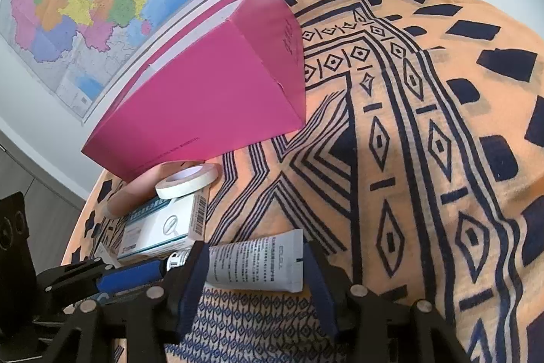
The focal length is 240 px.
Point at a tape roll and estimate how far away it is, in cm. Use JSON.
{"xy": [190, 180], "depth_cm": 18.3}
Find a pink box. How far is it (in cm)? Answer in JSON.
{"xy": [232, 90], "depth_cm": 16.4}
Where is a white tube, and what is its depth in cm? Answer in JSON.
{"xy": [264, 264], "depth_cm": 12.4}
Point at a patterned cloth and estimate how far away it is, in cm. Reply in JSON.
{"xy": [425, 167], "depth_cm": 10.7}
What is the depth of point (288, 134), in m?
0.194
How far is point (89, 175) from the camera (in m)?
1.016
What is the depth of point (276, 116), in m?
0.182
